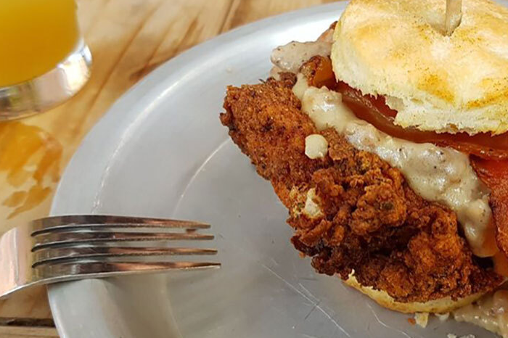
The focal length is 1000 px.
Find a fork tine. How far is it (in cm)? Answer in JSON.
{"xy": [109, 253], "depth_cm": 31.2}
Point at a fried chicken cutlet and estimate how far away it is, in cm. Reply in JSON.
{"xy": [371, 195], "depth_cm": 29.3}
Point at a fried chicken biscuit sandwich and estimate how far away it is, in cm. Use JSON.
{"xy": [459, 152], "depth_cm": 30.7}
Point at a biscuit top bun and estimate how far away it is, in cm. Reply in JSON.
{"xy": [453, 65], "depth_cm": 30.6}
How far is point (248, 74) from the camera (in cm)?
41.3
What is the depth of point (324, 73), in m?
0.338
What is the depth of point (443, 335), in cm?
32.6
